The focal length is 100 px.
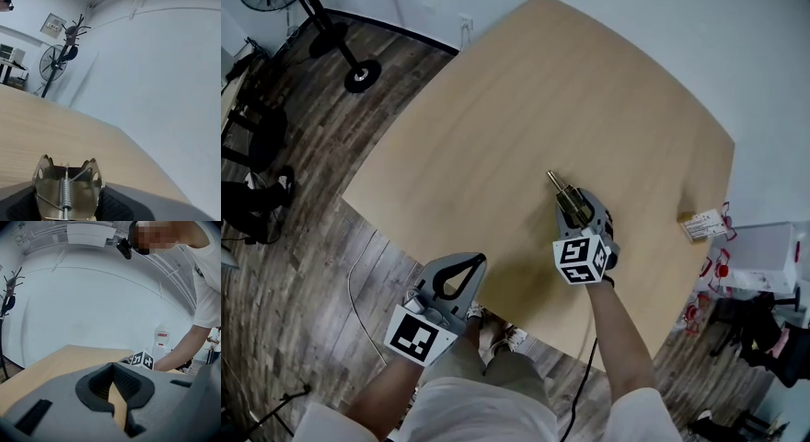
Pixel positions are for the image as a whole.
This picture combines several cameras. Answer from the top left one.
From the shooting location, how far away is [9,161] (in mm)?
90

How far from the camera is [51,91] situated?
2643mm

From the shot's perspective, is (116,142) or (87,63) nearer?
(116,142)

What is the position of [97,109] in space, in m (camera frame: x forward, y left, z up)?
(1.202, 0.145, 0.009)

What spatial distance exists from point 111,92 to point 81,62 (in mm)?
1158

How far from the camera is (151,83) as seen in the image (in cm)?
89.3

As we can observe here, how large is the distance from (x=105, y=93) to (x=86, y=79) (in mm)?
554

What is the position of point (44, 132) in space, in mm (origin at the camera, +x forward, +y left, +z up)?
(216, 156, -52)

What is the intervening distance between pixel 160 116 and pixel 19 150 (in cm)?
81.2

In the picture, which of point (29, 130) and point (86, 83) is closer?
point (29, 130)

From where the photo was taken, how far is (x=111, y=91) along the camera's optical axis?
1.157 meters

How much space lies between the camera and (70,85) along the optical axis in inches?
75.80

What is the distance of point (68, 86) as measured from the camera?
1.944 m

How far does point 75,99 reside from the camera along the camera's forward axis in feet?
5.327

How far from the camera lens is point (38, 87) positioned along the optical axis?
2.493 metres

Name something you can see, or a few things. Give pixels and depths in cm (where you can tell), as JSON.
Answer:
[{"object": "fan", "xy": [54, 59], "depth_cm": 185.7}, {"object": "clip", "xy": [66, 186]}]

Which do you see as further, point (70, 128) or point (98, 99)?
point (98, 99)

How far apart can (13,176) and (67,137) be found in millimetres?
187
